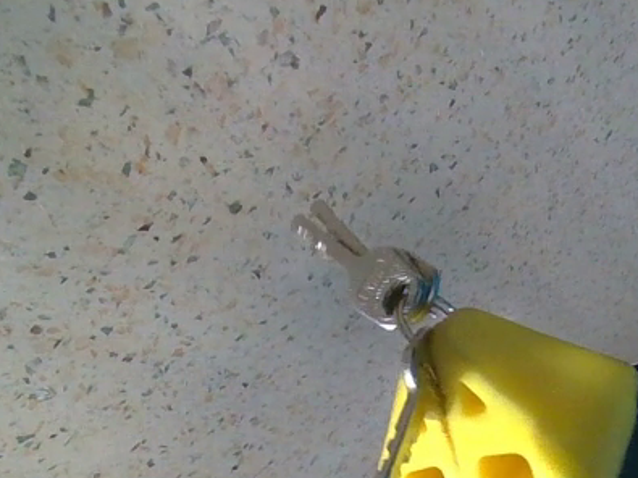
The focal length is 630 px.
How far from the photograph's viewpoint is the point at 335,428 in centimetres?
25.1

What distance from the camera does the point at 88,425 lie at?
0.533ft

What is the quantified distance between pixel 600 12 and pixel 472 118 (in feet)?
0.198

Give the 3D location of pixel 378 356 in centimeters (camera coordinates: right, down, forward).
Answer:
(2.3, 4.6, 24.1)

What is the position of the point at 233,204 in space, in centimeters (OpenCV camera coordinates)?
(-2.0, -0.8, 15.4)

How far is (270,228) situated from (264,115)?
0.107ft

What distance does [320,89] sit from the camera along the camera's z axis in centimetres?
15.2

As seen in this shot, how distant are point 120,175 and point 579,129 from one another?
183 mm

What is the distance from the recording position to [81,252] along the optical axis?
0.134 meters

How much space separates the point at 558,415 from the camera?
0.325 ft

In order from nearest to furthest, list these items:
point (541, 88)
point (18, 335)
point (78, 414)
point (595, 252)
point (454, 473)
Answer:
point (454, 473), point (18, 335), point (78, 414), point (541, 88), point (595, 252)

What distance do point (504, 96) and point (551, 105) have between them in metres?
0.031

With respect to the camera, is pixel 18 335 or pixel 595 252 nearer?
pixel 18 335

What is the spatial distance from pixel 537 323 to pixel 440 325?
0.244 m

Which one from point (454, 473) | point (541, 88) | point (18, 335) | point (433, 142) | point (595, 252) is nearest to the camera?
point (454, 473)

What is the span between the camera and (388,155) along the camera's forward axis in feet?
0.591

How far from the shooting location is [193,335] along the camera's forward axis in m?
0.169

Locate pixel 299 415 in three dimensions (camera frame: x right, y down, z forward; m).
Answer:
(-0.007, 0.065, 0.227)

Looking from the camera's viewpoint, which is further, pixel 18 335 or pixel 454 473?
pixel 18 335

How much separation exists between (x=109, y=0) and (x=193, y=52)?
1.9 cm

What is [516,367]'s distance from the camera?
0.108 m

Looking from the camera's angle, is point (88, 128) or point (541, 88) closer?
point (88, 128)

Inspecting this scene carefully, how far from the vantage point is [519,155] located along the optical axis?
0.737 ft
